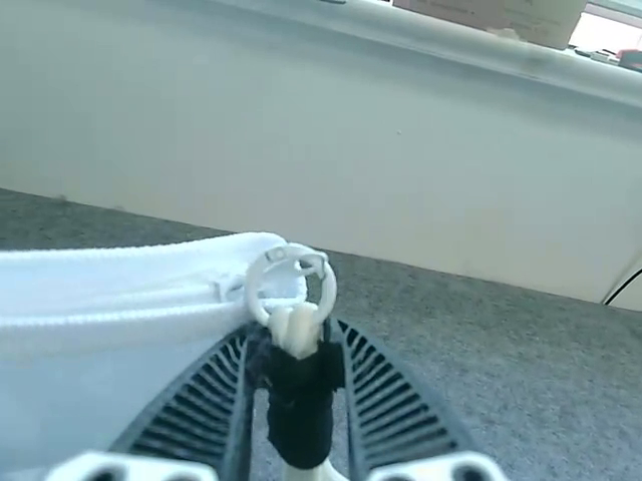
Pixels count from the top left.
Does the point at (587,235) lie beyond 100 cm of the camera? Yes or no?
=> no
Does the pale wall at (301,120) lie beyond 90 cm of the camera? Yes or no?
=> no
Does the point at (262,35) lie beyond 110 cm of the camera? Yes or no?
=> no
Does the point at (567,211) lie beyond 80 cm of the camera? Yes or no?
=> no
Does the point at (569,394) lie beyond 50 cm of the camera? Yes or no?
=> no
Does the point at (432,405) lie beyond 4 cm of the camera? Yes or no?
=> yes
